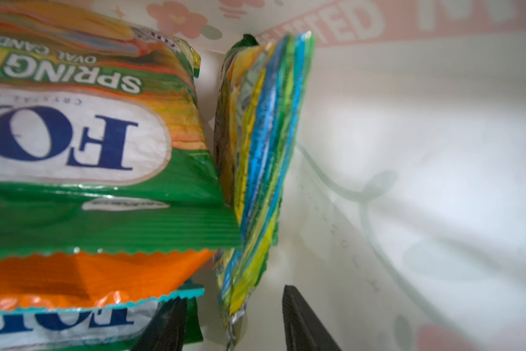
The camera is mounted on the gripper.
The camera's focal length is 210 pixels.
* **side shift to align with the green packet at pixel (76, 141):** 52 mm to the left
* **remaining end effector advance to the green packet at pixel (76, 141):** 7 mm
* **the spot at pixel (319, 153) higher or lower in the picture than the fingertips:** higher
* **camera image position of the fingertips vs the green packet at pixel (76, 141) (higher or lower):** lower
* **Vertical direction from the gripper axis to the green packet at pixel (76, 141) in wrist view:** up
